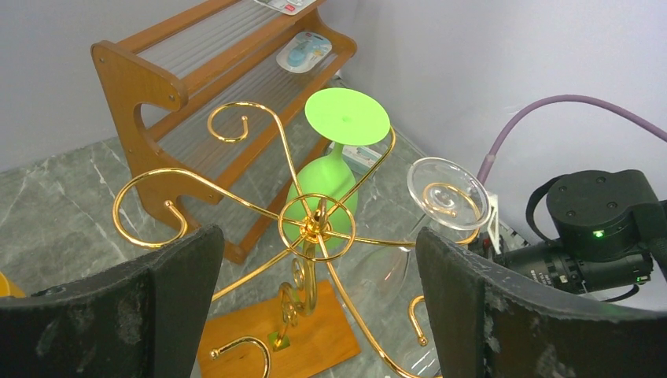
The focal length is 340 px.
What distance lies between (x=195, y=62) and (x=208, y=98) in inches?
6.61

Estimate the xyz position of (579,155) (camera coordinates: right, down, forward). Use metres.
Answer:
(0.454, -0.065, 0.618)

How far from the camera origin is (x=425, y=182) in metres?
0.26

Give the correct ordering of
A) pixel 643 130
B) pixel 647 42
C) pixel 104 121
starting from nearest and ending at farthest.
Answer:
1. pixel 647 42
2. pixel 643 130
3. pixel 104 121

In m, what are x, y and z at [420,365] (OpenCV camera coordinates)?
(0.135, 0.267, 0.518)

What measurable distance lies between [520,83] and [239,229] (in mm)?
587

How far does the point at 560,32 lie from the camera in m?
0.56

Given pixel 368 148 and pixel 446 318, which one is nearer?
pixel 446 318

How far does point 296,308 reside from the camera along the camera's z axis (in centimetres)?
33.7

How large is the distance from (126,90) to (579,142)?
714 millimetres

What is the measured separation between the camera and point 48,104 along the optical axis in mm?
527

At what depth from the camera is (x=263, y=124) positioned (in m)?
0.54

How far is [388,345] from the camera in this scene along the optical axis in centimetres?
52.4

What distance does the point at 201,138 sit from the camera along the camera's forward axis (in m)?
0.49

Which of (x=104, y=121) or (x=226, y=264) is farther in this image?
(x=104, y=121)

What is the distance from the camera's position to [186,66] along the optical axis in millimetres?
367

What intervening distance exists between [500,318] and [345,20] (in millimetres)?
902
